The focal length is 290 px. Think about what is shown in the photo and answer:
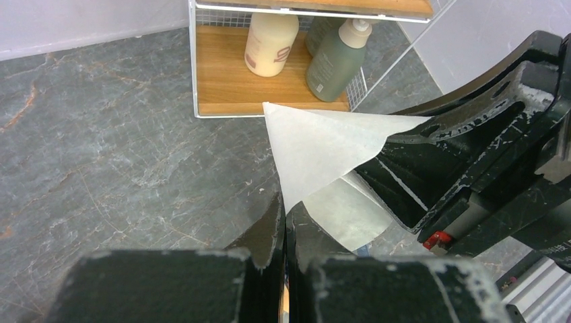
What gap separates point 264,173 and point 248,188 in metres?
0.038

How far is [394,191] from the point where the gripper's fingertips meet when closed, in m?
0.063

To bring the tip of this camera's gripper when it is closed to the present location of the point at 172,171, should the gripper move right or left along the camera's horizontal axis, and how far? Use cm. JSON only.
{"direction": "left", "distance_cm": 18.8}

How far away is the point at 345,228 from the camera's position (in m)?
0.171

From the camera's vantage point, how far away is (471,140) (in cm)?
11.8

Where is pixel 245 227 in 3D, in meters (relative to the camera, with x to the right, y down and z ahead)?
(-0.072, 0.105, 0.470)

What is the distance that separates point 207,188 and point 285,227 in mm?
399

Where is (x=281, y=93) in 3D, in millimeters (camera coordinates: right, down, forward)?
(-17, -130, 553)

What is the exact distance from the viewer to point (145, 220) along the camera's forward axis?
0.434m

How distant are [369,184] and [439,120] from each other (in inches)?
2.12

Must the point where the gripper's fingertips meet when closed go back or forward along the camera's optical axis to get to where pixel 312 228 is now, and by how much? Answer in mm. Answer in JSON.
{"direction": "back", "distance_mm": 54}

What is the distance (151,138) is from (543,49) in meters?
0.487

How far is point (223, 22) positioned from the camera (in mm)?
566

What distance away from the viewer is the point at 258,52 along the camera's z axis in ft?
1.613

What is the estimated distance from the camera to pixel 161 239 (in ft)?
1.415

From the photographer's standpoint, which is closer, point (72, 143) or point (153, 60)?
point (72, 143)

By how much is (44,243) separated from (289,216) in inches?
17.62

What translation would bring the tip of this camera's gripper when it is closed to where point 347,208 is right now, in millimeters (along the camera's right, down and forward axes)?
(35, 9, 22)

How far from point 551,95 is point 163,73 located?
1.776 feet

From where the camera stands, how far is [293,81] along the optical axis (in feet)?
1.869

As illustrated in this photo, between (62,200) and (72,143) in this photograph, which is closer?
(62,200)

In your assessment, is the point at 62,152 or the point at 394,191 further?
the point at 62,152

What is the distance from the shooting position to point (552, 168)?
9.0cm

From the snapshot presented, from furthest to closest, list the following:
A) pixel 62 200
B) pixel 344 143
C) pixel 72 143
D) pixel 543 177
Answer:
1. pixel 72 143
2. pixel 62 200
3. pixel 344 143
4. pixel 543 177

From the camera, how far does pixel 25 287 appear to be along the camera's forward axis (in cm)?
37.2

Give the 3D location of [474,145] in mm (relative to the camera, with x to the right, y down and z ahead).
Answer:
(76, -7, 119)

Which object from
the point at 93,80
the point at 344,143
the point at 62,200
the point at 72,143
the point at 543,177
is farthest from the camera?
the point at 93,80
